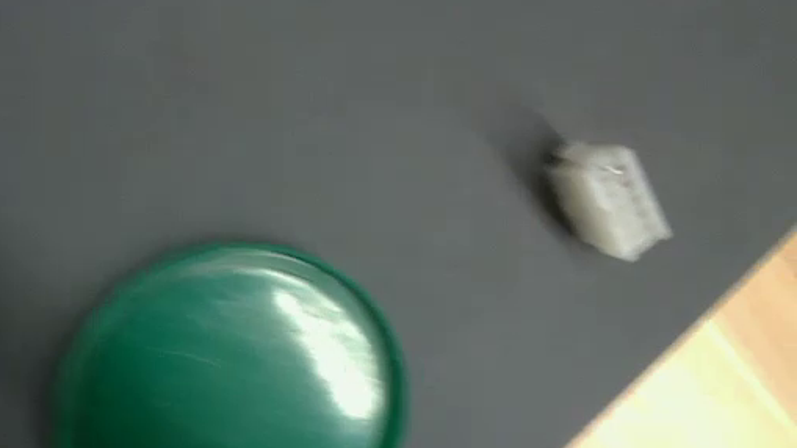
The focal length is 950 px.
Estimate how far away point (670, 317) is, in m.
0.262
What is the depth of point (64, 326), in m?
0.229
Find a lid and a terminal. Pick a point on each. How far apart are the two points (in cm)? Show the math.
Lid: pixel (229, 404), depth ~ 23.9 cm
Terminal: pixel (608, 199), depth ~ 22.4 cm
Gap in the image plane ~ 10.2 cm
Depth gap = 23.9 - 22.4 = 1.5 cm
Distance = sqrt(gap in the image plane**2 + depth gap**2) = sqrt(10.2**2 + 1.5**2) = 10.3 cm
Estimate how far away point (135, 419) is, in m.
0.235
